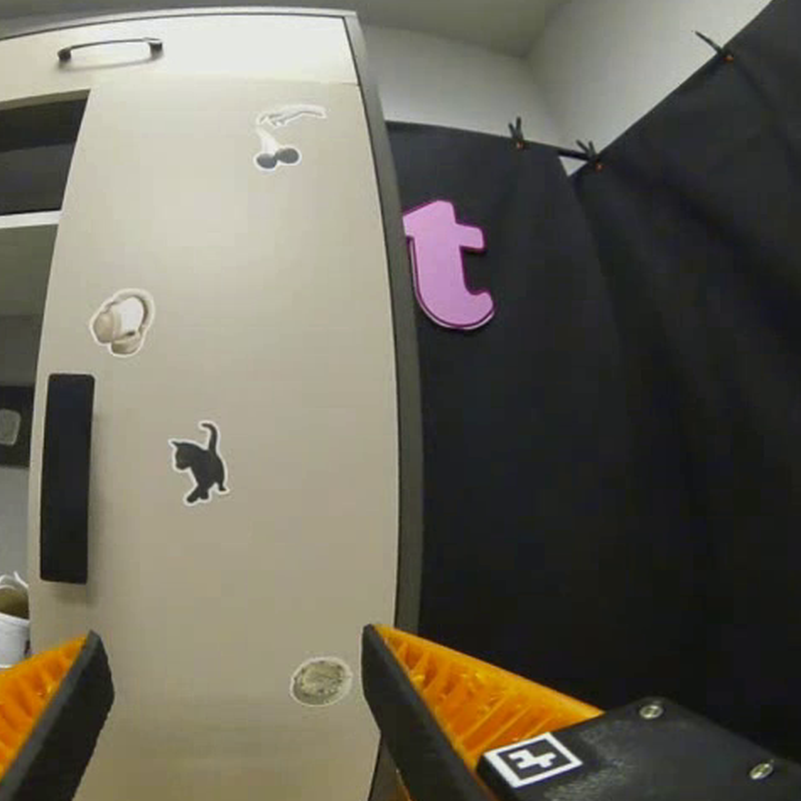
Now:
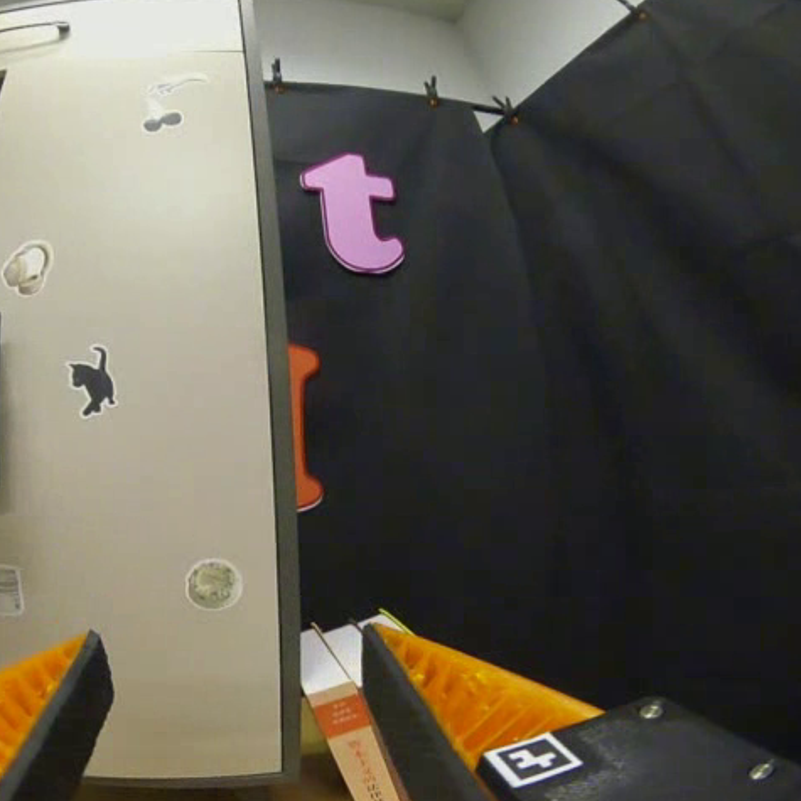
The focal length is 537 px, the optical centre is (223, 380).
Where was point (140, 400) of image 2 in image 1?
[254, 478]
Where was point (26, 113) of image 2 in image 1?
[115, 141]
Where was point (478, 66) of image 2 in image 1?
[552, 107]
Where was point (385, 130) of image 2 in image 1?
[472, 175]
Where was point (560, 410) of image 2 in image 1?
[644, 473]
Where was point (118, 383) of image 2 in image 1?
[230, 466]
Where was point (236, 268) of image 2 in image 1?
[365, 330]
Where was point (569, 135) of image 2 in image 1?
[657, 185]
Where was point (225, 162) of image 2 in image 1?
[347, 205]
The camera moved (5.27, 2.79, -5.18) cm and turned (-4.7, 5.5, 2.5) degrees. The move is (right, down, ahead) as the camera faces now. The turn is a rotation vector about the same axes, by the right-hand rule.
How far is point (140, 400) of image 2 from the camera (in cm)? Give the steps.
In image 1: (254, 478)
Lens distortion: too large to triangulate
Depth by eye: about 41.4 cm
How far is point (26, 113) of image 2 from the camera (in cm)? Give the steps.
In image 1: (115, 141)
Lens distortion: too large to triangulate
Depth by eye: about 45.5 cm
